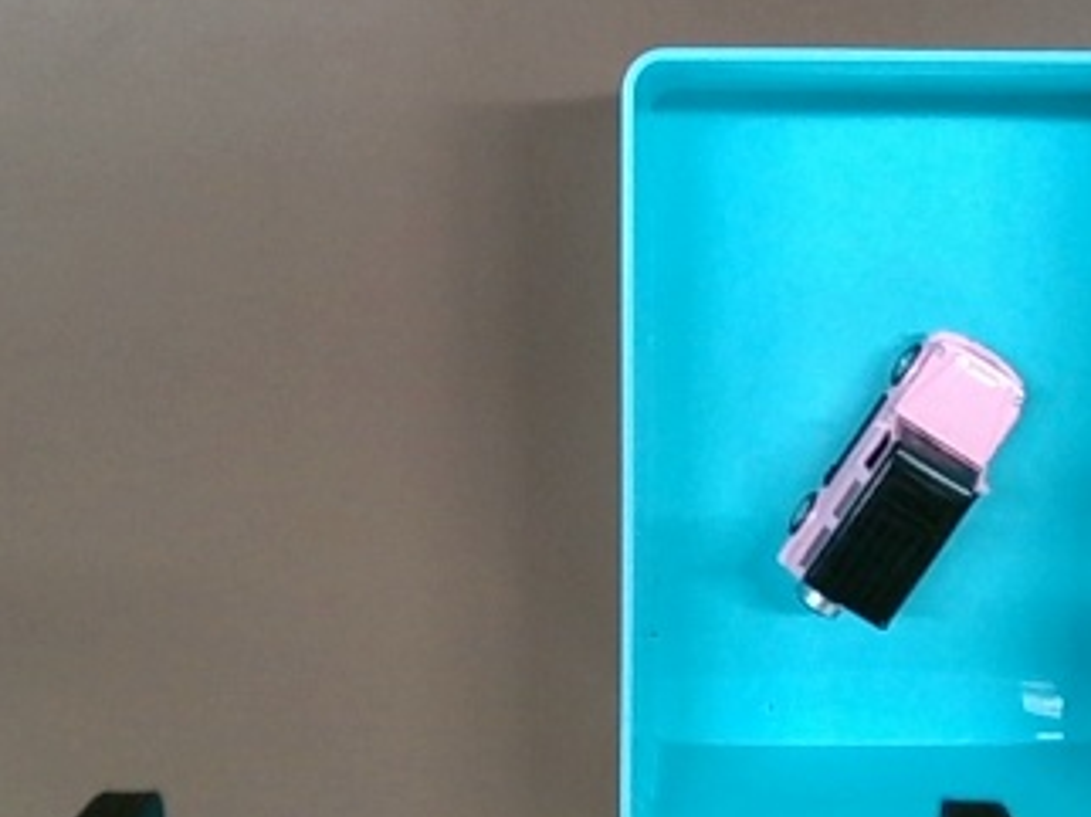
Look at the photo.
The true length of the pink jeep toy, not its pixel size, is 13 centimeters.
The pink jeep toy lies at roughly 55 centimeters from the camera.
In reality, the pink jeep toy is 5 centimeters wide.
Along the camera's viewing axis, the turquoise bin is 57 centimeters out.
